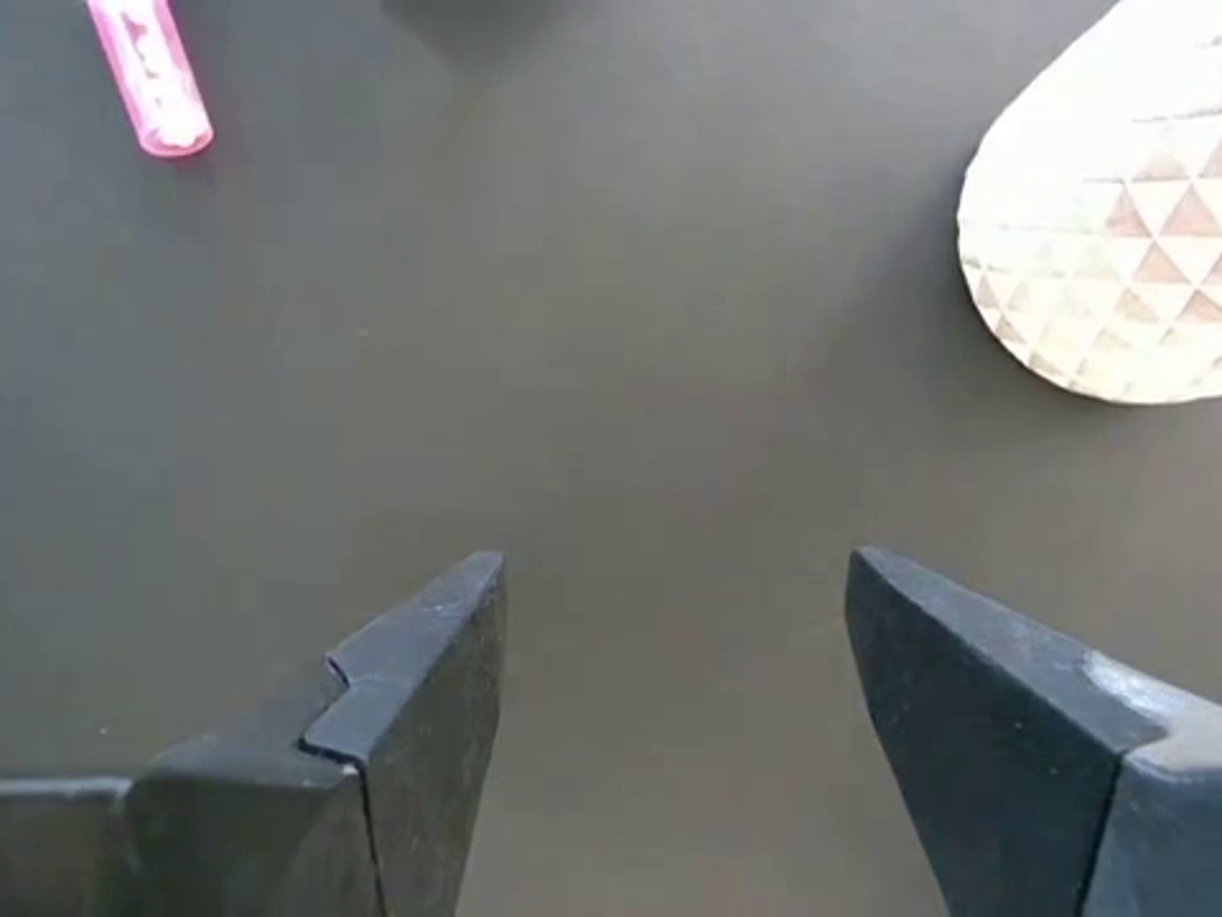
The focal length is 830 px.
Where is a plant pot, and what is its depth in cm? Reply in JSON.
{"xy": [1179, 281], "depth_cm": 22.4}
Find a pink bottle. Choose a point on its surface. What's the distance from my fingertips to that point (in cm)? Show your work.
Where the fingertips would meet: pixel (703, 600), depth ≈ 10.9 cm
Pink bottle: pixel (184, 126), depth ≈ 26.9 cm
Ahead = object depth − fingertip depth = 26.9 − 10.9 = 16.0 cm
Right of the fingertips ≈ -15.4 cm
Down from the fingertips ≈ -12.7 cm
Straight-line distance = √(ahead² + right² + down²) = √(16.0² + (-15.4)² + (-12.7)²) = 25.6 cm
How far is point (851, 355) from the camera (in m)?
0.30
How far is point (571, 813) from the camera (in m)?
0.27
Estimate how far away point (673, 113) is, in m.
0.30
